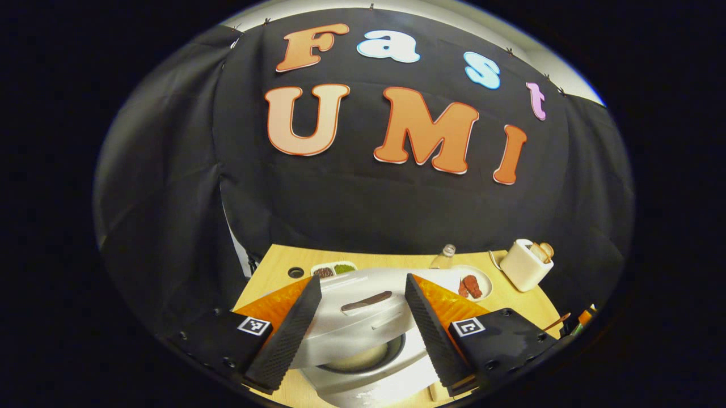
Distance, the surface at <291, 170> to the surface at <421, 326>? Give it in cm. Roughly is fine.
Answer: 66 cm
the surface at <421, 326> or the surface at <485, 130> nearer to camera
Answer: The surface at <421, 326>
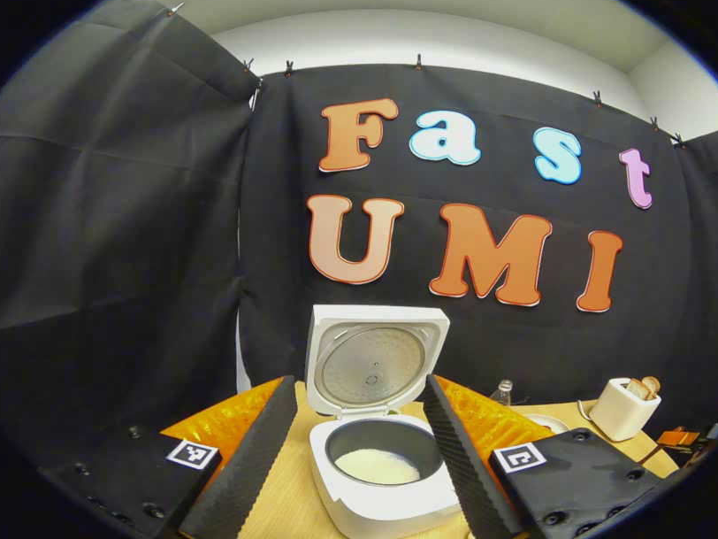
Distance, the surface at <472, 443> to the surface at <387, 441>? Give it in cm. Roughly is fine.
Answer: 50 cm
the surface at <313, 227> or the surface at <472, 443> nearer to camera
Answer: The surface at <472, 443>
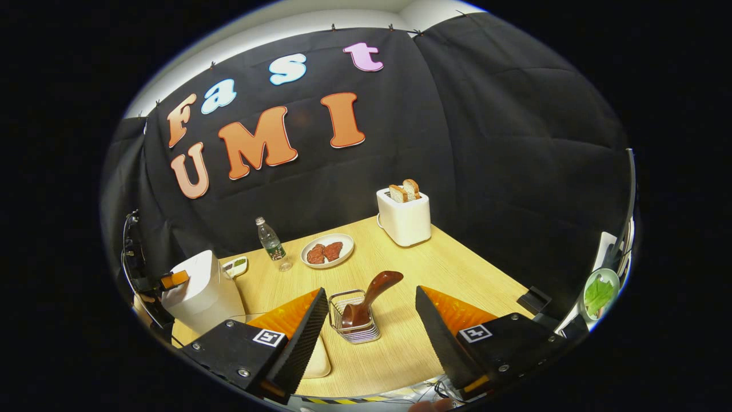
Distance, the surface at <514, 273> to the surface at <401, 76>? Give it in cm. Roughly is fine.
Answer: 127 cm
